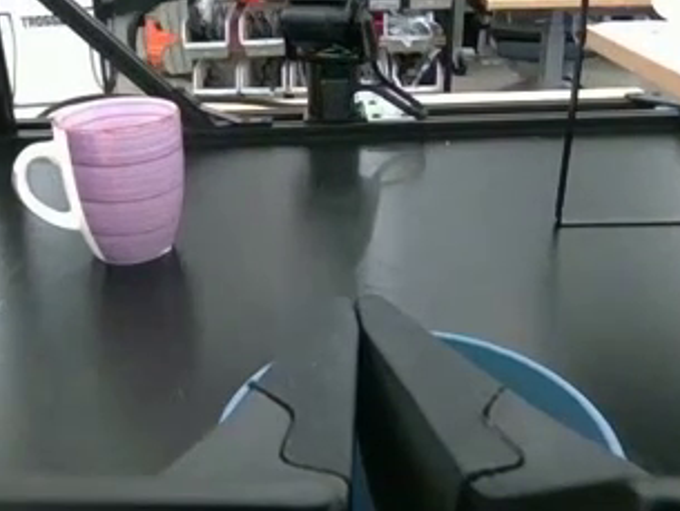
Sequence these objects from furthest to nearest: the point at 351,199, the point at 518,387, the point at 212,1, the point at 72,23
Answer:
the point at 212,1, the point at 72,23, the point at 351,199, the point at 518,387

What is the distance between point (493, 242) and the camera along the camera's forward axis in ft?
1.75

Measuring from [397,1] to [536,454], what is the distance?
227.9cm

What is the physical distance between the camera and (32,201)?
0.51 m

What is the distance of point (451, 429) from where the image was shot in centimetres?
6.8

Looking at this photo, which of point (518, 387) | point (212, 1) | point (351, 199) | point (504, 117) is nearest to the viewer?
point (518, 387)

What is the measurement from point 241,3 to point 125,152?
2033mm

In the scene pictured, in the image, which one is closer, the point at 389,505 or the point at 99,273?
the point at 389,505

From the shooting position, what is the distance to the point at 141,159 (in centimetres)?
47.2

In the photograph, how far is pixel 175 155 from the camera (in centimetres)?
49.5

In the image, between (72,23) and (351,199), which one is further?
(72,23)

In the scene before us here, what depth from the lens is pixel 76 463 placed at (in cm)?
32.7

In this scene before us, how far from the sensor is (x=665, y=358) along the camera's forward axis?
1.324 ft

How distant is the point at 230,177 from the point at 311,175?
0.07 metres

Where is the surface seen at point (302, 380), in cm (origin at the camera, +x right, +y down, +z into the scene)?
(-0.4, 1.3, 7.7)

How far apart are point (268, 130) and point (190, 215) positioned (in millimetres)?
192

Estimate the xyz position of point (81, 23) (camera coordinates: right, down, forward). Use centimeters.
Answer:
(-26.0, -23.3, 69.2)

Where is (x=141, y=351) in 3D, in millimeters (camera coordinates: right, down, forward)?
(-114, 54, 408)

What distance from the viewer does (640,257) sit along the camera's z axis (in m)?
0.51

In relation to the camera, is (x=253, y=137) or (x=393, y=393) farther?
(x=253, y=137)

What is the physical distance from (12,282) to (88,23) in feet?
1.08

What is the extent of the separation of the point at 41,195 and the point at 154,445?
1.205 ft

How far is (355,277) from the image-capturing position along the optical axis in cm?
48.7
